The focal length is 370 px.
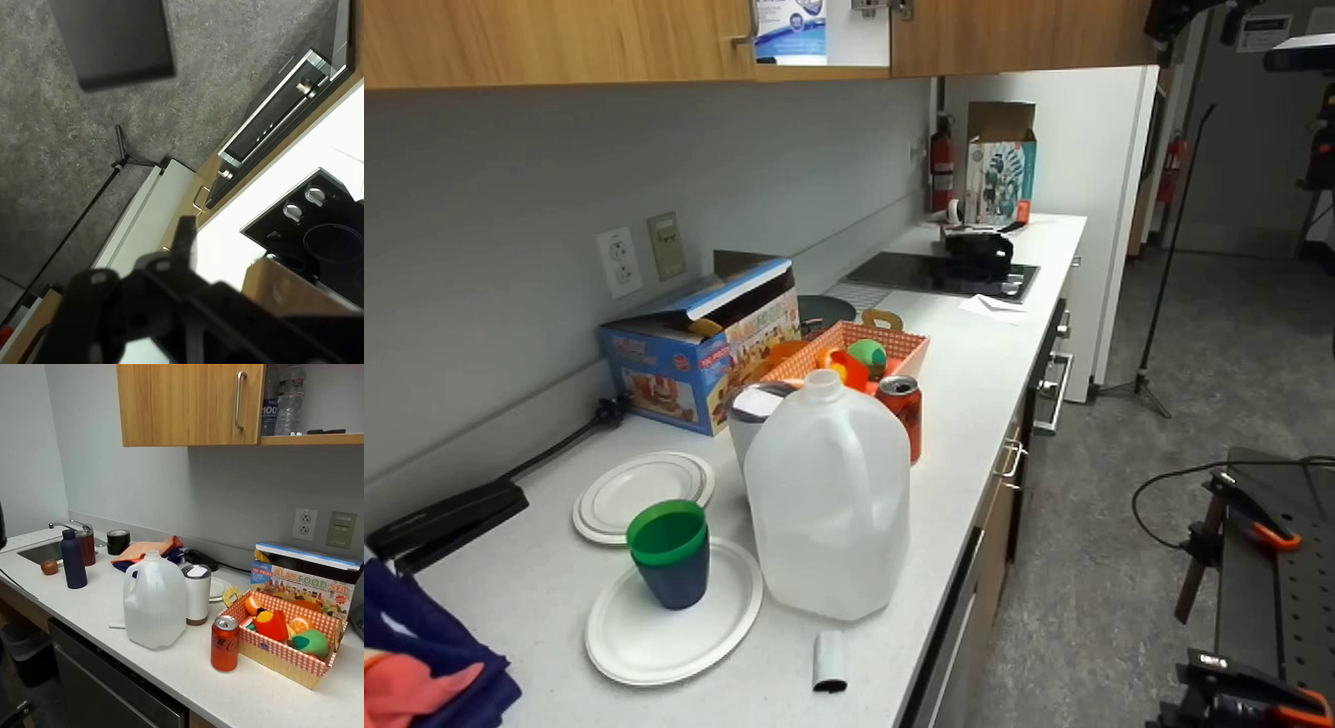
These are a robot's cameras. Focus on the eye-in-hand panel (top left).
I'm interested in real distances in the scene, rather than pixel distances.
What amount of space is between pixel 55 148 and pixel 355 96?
2.027 metres

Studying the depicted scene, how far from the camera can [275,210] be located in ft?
2.838

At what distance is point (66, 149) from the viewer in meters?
2.367

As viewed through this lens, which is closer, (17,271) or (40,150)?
(40,150)

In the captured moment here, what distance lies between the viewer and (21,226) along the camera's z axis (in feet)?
10.085

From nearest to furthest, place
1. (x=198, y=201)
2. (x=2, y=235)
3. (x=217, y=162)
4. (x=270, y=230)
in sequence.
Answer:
(x=270, y=230)
(x=198, y=201)
(x=217, y=162)
(x=2, y=235)

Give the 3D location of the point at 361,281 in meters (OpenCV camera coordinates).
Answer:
(0.462, 0.258, 0.913)

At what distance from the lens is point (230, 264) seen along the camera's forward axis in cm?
109.3

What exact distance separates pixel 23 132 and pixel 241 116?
4.426ft

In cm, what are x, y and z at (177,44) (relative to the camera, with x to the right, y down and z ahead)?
(-1.5, -63.3, 171.4)

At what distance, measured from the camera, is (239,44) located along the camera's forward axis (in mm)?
1593

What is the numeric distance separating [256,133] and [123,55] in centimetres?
98.0

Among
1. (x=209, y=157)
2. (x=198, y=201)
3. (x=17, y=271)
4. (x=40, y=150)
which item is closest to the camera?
(x=198, y=201)

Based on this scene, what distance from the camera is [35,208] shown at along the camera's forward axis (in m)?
2.833

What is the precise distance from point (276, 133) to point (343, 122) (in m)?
0.289

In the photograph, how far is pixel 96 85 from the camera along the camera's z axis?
124 millimetres

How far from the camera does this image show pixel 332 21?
108.0 cm

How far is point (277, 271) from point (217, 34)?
1.581 metres

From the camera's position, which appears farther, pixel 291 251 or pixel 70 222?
pixel 70 222

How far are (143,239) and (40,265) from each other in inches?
76.71

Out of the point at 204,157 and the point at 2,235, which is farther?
the point at 2,235

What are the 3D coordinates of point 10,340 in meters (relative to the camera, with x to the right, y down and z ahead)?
(-1.348, 1.258, 3.103)

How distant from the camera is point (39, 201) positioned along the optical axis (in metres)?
2.756
